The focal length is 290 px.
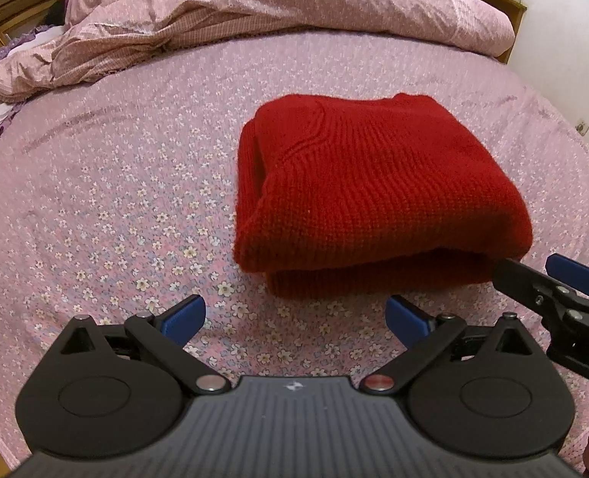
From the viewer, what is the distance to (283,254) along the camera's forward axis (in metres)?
0.133

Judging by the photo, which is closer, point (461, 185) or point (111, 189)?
point (461, 185)

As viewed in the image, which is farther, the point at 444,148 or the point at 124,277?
the point at 124,277

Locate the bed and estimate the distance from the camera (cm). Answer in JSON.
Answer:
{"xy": [124, 202], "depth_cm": 25.6}

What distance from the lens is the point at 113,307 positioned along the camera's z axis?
7.70 inches

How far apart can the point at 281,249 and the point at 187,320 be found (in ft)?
0.177

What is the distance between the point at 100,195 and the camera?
261 mm

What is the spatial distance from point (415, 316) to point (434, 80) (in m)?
0.514

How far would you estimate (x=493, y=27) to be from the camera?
534 millimetres

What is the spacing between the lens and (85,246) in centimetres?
22.3

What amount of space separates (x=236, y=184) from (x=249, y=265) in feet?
0.499

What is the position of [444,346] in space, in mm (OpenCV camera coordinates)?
(46, 33, 74)

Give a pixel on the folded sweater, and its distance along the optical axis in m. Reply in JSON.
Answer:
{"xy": [372, 191], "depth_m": 0.148}

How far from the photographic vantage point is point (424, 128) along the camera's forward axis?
198mm

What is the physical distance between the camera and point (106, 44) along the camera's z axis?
436 millimetres

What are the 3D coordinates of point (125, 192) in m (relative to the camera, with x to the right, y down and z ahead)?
(-0.179, -0.048, 0.263)

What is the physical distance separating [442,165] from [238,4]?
1.976ft

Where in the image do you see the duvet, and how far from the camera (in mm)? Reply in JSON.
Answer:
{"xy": [257, 19], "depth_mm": 512}

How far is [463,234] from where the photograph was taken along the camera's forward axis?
151 millimetres

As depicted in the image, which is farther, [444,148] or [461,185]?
[444,148]
